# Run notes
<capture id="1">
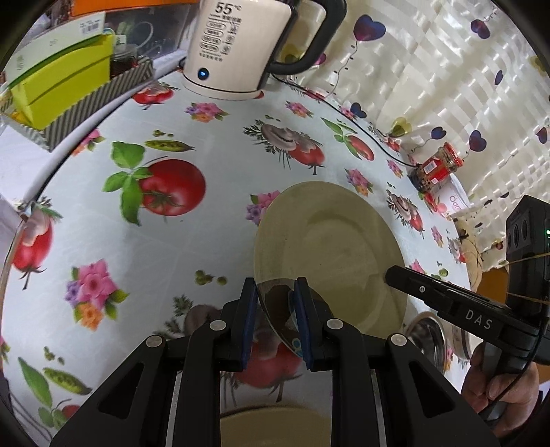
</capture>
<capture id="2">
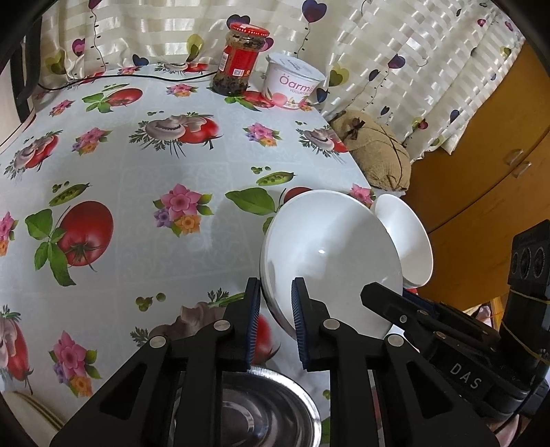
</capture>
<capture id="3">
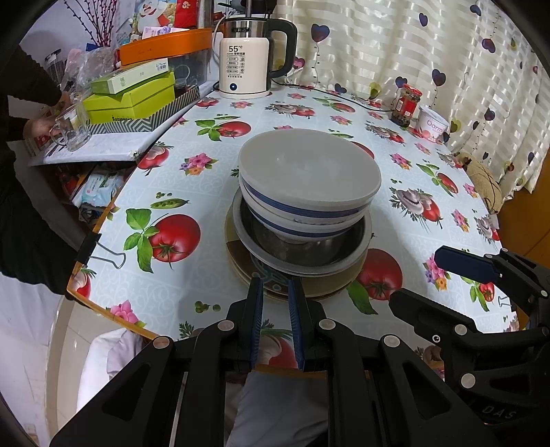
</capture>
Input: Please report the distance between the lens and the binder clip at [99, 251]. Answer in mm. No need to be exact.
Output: roughly 207 mm
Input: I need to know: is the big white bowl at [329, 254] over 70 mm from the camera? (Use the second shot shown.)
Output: yes
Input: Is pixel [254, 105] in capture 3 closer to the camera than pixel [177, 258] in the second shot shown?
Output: no
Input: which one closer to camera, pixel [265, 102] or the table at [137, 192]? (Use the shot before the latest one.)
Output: the table at [137, 192]
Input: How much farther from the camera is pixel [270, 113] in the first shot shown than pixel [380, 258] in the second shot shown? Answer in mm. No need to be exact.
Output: 140 mm
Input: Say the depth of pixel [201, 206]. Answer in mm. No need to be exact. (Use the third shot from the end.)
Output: roughly 183 mm
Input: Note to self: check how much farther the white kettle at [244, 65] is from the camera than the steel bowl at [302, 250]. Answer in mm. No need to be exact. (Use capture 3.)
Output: roughly 228 mm
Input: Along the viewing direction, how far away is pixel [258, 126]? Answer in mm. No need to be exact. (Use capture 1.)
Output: roughly 268 mm
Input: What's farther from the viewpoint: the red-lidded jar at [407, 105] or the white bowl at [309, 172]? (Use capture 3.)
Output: the red-lidded jar
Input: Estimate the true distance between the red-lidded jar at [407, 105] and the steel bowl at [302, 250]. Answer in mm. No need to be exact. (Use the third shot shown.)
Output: roughly 593 mm
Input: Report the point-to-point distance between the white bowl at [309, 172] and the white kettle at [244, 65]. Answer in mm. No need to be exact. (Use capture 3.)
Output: roughly 432 mm
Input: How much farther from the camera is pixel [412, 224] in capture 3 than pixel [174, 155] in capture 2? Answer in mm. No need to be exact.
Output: 59 mm
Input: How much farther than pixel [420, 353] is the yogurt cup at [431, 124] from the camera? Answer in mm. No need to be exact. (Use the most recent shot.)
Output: roughly 281 mm
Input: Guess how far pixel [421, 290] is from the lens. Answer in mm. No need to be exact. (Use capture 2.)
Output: roughly 797 mm
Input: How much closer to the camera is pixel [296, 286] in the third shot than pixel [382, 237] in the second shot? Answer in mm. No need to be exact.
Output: 47 mm
